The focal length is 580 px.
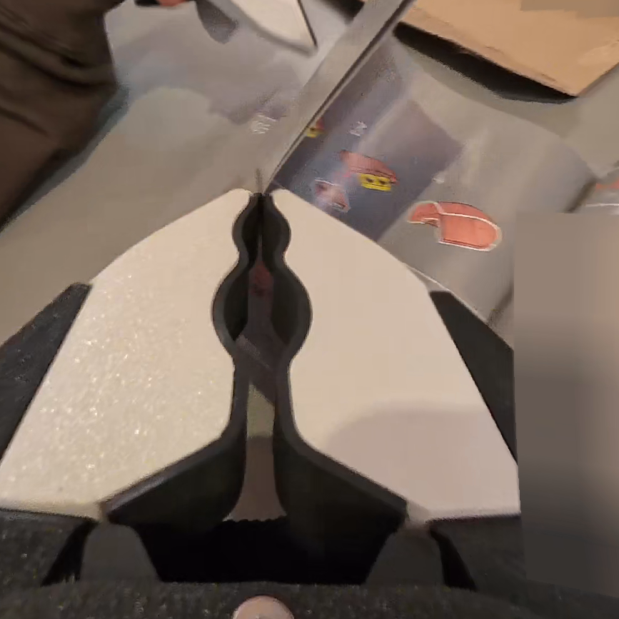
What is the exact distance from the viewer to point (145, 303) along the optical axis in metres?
0.091

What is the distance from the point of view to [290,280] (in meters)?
0.098

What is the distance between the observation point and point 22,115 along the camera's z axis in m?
0.318

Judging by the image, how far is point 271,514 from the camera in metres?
0.212

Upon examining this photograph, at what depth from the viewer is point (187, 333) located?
8.6 cm

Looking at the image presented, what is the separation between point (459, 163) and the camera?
0.705ft

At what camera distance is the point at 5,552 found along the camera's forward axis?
0.198ft

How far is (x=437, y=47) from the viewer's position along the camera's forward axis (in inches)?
11.26

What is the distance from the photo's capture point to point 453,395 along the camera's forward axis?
0.082 m
